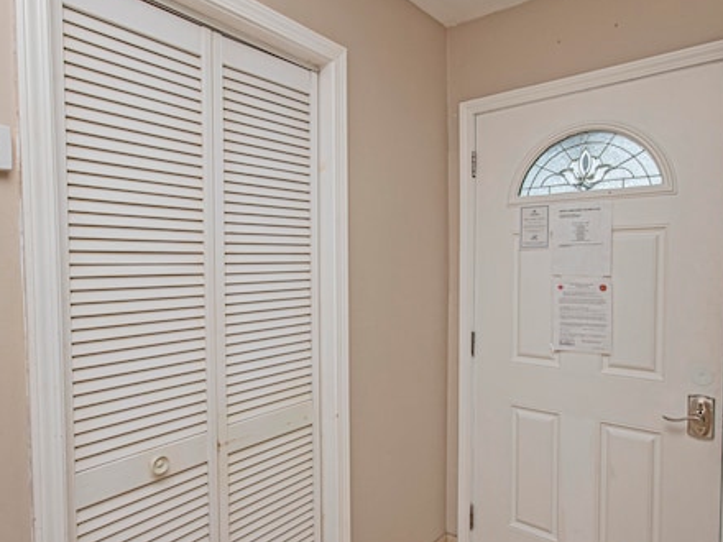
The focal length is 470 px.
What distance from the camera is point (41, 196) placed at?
3.15ft

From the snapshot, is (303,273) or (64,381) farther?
(303,273)

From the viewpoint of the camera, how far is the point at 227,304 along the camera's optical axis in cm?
139

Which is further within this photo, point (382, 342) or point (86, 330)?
point (382, 342)

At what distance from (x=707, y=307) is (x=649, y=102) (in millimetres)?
776

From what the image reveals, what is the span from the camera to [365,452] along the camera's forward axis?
180 cm

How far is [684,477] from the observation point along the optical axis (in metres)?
1.66

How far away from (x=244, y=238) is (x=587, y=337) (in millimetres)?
1380

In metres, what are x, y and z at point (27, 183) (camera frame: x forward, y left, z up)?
(0.95, 0.67, 0.17)

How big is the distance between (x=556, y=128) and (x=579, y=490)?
149 centimetres

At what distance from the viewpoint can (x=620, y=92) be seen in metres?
1.80

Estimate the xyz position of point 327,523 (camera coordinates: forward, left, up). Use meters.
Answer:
(1.65, 0.12, -0.91)

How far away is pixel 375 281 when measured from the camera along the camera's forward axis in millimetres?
1850

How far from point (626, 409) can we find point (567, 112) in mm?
1202

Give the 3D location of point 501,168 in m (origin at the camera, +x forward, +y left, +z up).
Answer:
(2.08, -0.62, 0.45)

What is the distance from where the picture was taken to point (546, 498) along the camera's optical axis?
6.42 ft

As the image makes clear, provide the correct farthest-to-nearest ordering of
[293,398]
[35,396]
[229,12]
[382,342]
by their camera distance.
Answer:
[382,342]
[293,398]
[229,12]
[35,396]

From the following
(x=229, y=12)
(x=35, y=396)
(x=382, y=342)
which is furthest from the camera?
(x=382, y=342)

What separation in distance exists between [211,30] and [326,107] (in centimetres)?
45

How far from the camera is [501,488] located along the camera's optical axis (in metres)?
2.07

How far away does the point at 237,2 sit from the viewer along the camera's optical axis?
134 cm

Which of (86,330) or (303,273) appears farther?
(303,273)

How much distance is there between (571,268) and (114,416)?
5.50ft
